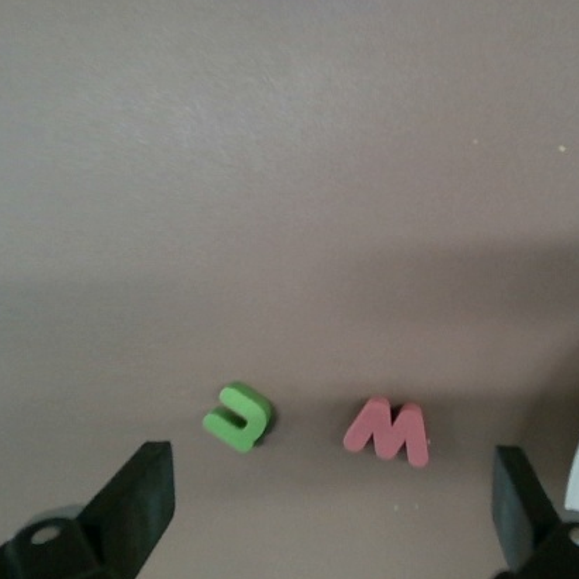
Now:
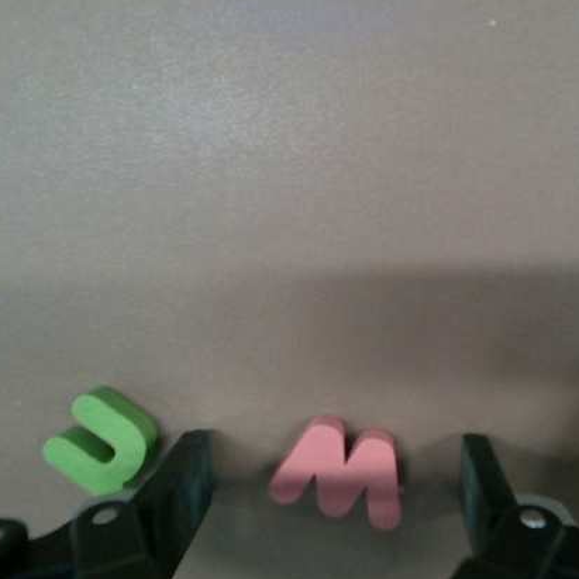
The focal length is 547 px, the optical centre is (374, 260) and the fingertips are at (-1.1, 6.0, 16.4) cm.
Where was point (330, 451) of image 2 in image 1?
[381, 418]
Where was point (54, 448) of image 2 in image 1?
[209, 421]
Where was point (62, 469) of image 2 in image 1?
[215, 434]
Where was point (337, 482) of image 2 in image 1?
[386, 438]
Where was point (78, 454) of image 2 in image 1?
[224, 424]
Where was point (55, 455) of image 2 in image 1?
[210, 425]
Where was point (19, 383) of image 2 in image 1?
[184, 380]
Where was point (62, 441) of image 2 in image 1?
[214, 416]
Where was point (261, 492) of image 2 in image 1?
[339, 442]
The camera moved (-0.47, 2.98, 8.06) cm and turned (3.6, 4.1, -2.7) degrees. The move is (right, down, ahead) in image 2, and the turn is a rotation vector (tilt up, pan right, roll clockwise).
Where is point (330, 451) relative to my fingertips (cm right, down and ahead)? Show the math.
Same point in image 1: (381, 418)
Lens distortion: small
Corrected for the turn = (381, 418) rotated by (-3.6, -4.1, 2.7) degrees = (333, 456)
Disparity in y = 456 - 451 = 5 px, too small to triangulate
Estimated depth ≈ 14.6 cm
Right of the camera = (x - centre x) × depth / focal length = (330 - 374) × 14.6 / 547 = -1.2 cm
Down from the camera = (y - centre y) × depth / focal length = (451 - 260) × 14.6 / 547 = 5.1 cm
Offset = (right, down, depth) - fingertips = (-1.2, 5.1, 14.6) - (-1.1, 6.0, 16.4) = (-0.1, -0.9, -1.8) cm
Between the fingers? maybe
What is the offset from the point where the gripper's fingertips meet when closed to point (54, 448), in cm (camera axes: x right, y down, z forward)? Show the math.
Same point in image 1: (209, 421)
Lens distortion: small
Corrected for the turn = (209, 421) rotated by (-3.6, -4.1, 2.7) degrees = (153, 454)
Disparity in x = 153 - 54 = 99 px
Pixels from centre = 153 - 374 = -221 px
Depth = (focal length × move right - pixels from centre × move ahead) / disparity = (547 × (-0.47) - (-221) × 8.06) / 99 = (-257.09 - (-1781.26)) / 99 = 1524.17 / 99 = 15.4 cm
Right of the camera = (x - centre x) × depth / focal length = (54 - 374) × 15.4 / 547 = -9.0 cm
Down from the camera = (y - centre y) × depth / focal length = (448 - 260) × 15.4 / 547 = 5.3 cm
Offset = (right, down, depth) - fingertips = (-9.0, 5.3, 15.4) - (-1.1, 6.0, 16.4) = (-7.9, -0.7, -1.0) cm
Between the fingers? no
